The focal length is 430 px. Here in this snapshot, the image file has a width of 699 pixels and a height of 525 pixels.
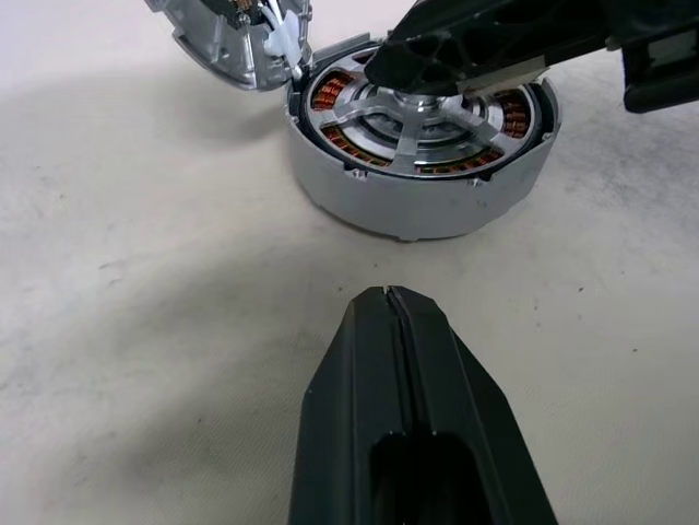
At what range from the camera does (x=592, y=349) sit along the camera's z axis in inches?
4.62

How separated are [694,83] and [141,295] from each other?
0.157 m

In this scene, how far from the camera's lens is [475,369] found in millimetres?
69

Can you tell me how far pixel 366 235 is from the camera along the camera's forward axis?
0.145 meters

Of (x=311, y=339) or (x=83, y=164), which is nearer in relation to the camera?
(x=311, y=339)

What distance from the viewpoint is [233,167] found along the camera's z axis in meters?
0.168

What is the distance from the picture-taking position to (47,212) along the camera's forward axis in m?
0.156

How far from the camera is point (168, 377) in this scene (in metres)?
0.115

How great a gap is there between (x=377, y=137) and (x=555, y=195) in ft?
0.227

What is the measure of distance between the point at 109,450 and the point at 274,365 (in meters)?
0.044

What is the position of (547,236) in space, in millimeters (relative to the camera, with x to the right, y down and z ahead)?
(66, -9, 143)

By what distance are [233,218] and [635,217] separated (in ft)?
0.460

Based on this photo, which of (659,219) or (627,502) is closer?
(627,502)

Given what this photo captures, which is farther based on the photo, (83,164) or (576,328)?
(83,164)

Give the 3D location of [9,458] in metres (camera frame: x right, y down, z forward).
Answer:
(-0.083, 0.048, 0.104)

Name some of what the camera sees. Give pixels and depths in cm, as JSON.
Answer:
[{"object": "spoked rotor", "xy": [422, 117], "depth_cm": 14.4}]

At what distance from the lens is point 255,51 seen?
13.5cm

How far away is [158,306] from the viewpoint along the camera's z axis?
0.424 ft
